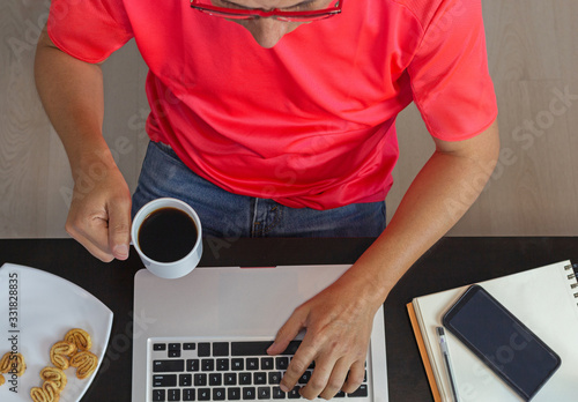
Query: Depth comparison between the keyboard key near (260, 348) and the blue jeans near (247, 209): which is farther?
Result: The blue jeans.
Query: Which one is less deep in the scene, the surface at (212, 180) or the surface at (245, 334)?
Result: The surface at (245, 334).
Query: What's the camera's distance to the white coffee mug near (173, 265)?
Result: Approx. 100.9 centimeters.
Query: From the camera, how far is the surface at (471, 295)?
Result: Approx. 109.2 centimeters.
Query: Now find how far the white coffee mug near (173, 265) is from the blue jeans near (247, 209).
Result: Approx. 28.7 centimeters.
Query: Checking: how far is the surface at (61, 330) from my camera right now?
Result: Approx. 107.3 centimeters.
